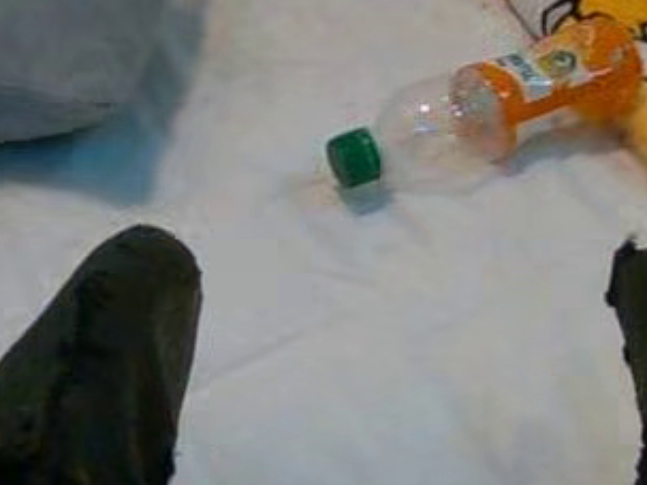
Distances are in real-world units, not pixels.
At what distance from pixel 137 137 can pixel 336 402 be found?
0.690 ft

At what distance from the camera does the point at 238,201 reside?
0.452 metres

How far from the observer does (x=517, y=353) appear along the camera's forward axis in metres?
0.375

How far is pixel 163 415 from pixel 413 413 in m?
0.284

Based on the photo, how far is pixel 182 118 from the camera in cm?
51.0

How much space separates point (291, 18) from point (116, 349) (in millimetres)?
564

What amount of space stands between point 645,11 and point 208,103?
0.280 m

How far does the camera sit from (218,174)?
0.469m

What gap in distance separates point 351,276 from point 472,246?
0.205ft

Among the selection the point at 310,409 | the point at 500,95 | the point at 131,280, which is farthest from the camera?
the point at 500,95

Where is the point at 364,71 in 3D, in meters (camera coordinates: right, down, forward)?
(0.026, -0.109, 0.552)

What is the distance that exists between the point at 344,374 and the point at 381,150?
15.2 centimetres

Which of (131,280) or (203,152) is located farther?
(203,152)

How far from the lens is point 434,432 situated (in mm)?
352

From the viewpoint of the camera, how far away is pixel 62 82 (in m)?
0.406

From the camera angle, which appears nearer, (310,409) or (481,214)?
(310,409)

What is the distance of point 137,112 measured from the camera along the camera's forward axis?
508 millimetres

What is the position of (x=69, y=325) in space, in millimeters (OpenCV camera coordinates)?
(-23, 7, 78)

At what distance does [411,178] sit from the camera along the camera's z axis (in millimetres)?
464

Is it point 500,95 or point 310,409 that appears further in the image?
point 500,95

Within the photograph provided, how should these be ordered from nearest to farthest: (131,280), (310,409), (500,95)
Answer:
(131,280), (310,409), (500,95)

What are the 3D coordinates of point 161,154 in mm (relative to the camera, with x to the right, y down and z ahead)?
(-90, -48, 481)

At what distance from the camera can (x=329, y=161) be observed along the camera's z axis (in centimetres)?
44.9
